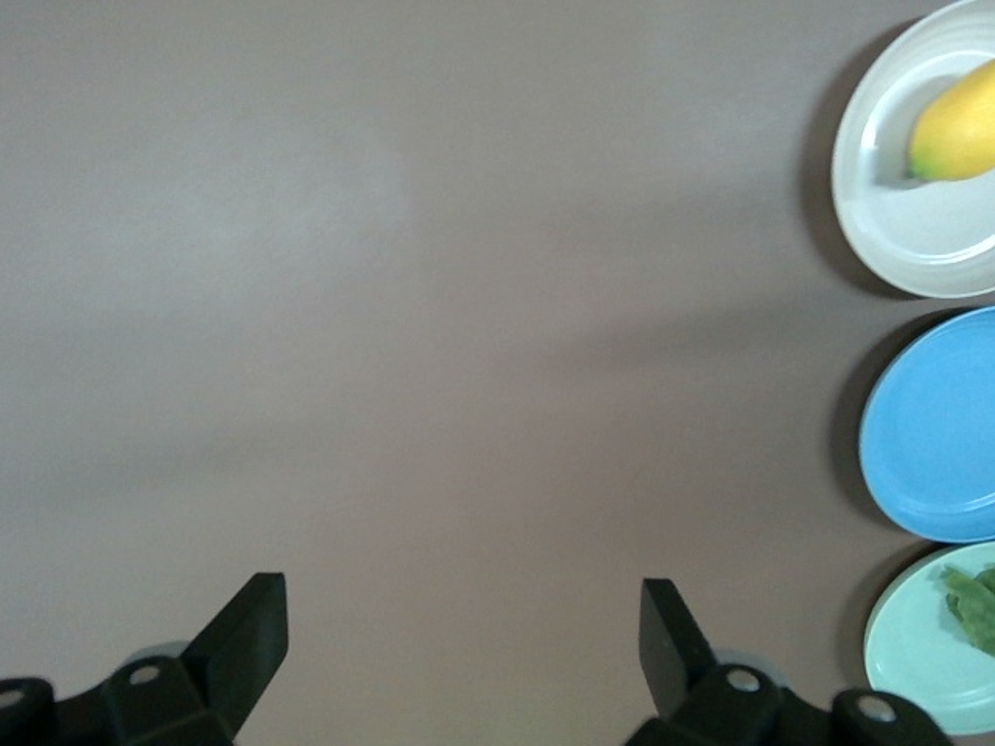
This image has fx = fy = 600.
how far sideways is the lemon at 958,126 from the tool tip

From here, 12 in to the right.

How far must I push the gripper forward so the fingertips line up with the lemon at 958,126?

Roughly 9 in.

on the wrist cam picture how far up or down is the lemon at 958,126 from where the fingers aim

8 in up in the wrist view.

